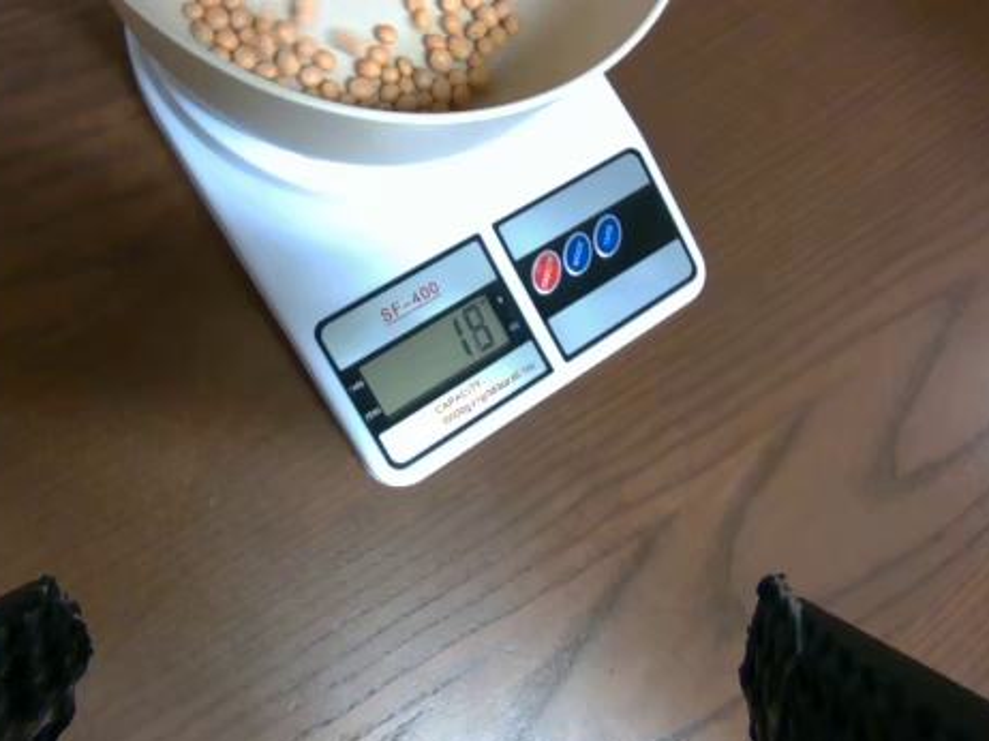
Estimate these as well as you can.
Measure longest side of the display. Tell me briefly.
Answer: Around 5.1 centimeters long.
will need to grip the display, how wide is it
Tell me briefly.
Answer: About 1.9 centimeters, judging by the image.
